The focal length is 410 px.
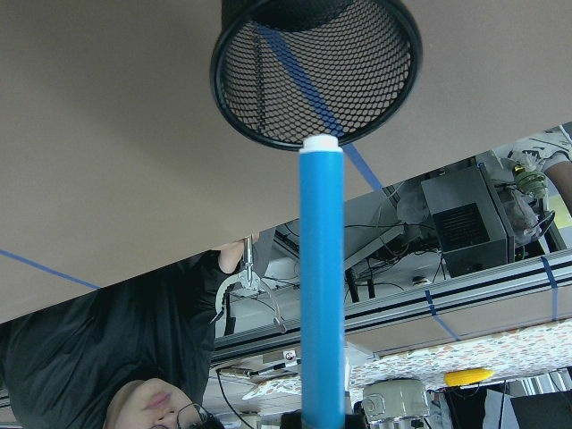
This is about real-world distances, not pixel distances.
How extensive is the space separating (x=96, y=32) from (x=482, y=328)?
107.1cm

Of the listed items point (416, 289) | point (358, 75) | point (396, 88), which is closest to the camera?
point (396, 88)

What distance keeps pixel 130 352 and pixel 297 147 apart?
2.689ft

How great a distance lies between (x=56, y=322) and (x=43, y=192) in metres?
0.518

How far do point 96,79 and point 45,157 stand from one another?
0.105 meters

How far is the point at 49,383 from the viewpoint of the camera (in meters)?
0.772

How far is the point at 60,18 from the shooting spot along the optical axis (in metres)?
0.244

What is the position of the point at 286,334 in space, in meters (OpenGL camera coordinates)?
(0.001, -0.315, -1.068)

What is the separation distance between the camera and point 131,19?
24.9 centimetres

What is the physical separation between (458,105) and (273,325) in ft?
2.893

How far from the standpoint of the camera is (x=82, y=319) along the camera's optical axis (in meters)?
0.823

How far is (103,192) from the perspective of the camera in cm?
39.4

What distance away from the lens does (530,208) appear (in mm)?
1771

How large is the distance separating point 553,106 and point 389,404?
1471 mm

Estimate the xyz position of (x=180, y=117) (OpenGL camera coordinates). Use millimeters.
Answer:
(-82, 74, -320)

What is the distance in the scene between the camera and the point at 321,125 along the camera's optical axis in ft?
0.735

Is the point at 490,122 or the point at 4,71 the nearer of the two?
the point at 4,71

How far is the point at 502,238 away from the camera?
1.320m

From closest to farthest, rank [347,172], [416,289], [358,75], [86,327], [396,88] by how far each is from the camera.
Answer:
1. [396,88]
2. [358,75]
3. [347,172]
4. [86,327]
5. [416,289]

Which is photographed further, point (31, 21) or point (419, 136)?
point (419, 136)

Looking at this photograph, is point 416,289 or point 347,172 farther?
point 416,289

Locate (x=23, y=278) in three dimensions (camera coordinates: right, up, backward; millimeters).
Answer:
(-343, -86, -538)

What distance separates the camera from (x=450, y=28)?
0.892 ft
